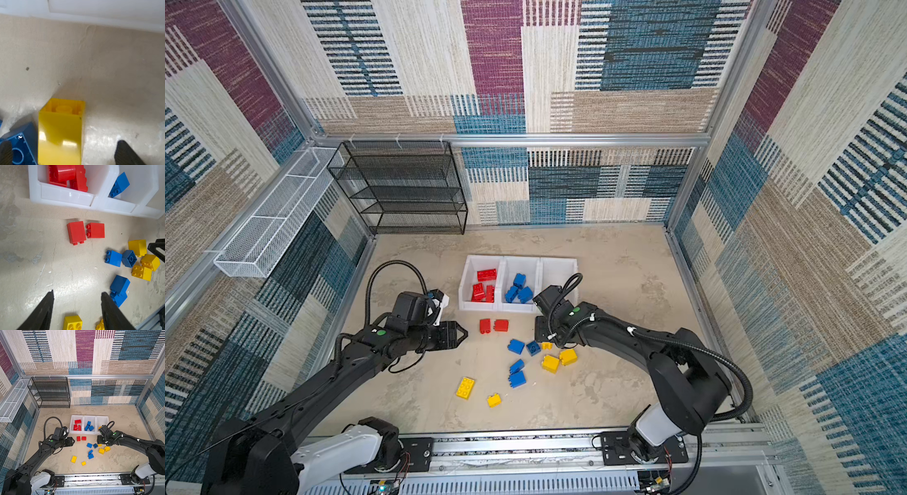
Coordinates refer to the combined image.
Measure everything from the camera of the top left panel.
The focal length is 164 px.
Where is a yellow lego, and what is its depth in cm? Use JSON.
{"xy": [60, 132], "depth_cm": 11.7}
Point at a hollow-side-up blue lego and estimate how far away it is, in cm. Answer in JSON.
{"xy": [21, 149], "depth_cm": 13.6}
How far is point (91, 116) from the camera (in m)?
0.143
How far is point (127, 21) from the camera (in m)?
0.100
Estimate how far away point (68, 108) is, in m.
0.127
